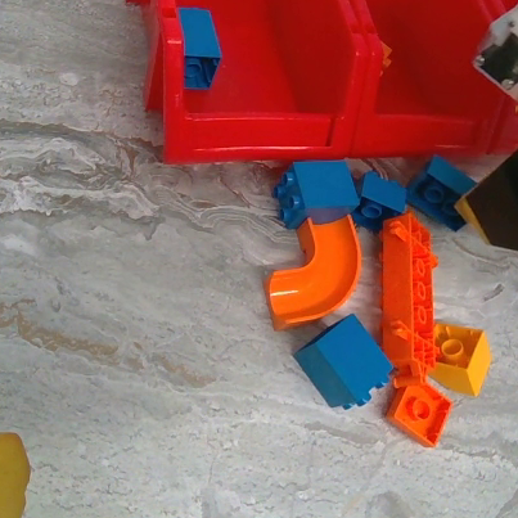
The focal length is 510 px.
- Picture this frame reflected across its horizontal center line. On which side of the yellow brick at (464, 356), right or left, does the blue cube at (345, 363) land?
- Left.
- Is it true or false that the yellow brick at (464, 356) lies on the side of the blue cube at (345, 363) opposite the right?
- False.
